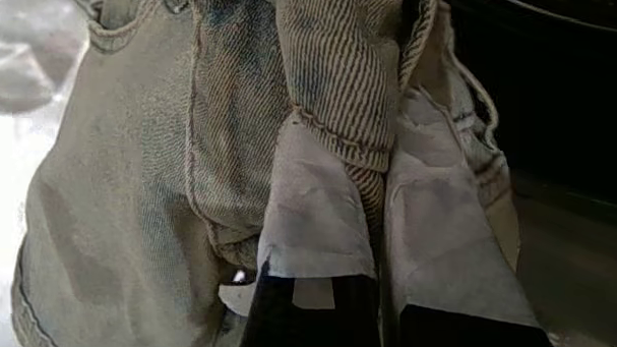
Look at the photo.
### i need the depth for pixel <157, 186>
18.3 cm

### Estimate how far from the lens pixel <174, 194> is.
18.0 cm

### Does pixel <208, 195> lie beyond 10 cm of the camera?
Yes

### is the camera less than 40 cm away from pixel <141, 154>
Yes

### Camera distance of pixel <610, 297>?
34.0 cm

